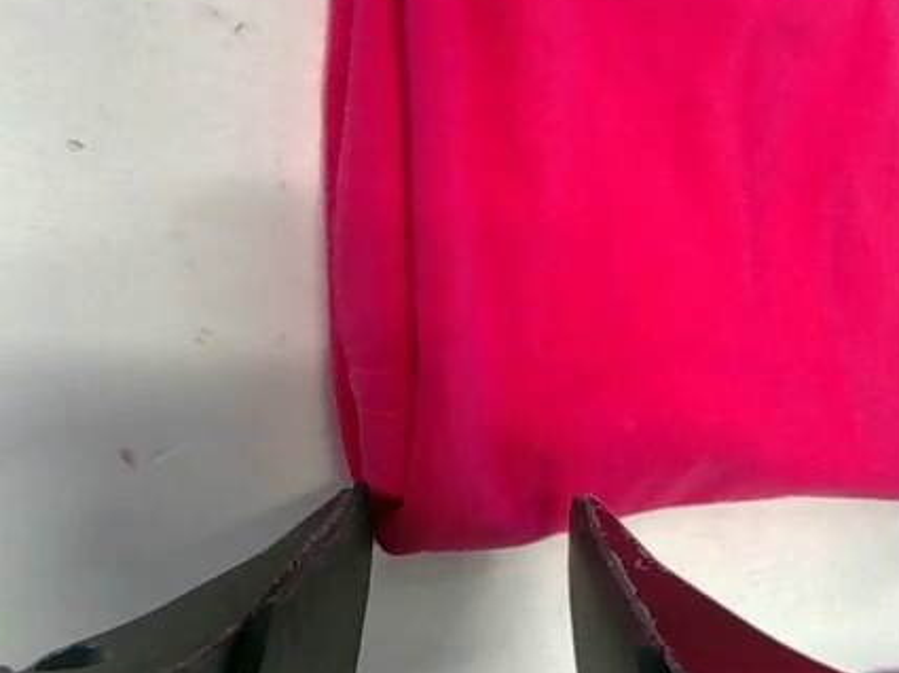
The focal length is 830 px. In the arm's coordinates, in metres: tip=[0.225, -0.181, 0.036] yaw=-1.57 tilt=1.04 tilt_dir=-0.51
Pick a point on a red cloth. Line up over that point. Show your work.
Red cloth: at (682, 166)
Where the gripper would land: (448, 508)
Error right in the image: about 0.055 m
Error up in the image: about 0.071 m
Image right, in the arm's axes = (cos(yaw), sin(yaw)) = (cos(-1.57), sin(-1.57)) = (0.001, -1.000)
Image up, in the arm's axes = (-sin(yaw), cos(yaw)) = (1.000, 0.001)
Move = error right * image right + error up * image up = 0.055 * (0.001, -1.000) + 0.071 * (1.000, 0.001) = (0.071, -0.055) m
Target = tip + move = (0.225, -0.181) + (0.071, -0.055) = (0.296, -0.236) m
Length of the move = sqrt(0.071^2 + (-0.055)^2) = 0.090 m
Already lined up (within 0.02 m)? 0.090 >= 0.02, so no
